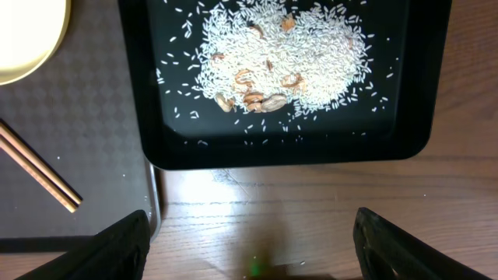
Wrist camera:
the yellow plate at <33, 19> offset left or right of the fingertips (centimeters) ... 20.4 left
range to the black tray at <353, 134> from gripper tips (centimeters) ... 21.8
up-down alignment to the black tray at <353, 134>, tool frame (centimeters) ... 3.9 down
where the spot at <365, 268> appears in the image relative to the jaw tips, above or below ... below
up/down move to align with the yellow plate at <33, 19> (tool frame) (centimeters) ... 7.6 up
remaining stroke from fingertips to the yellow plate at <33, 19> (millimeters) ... 191
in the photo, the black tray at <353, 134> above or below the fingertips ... above
